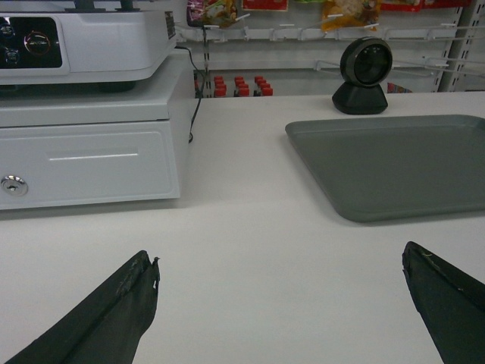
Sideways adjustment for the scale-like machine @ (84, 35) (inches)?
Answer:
5.3 inches to the left.
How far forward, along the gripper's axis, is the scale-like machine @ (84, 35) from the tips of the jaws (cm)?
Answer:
Around 19.3 centimetres.
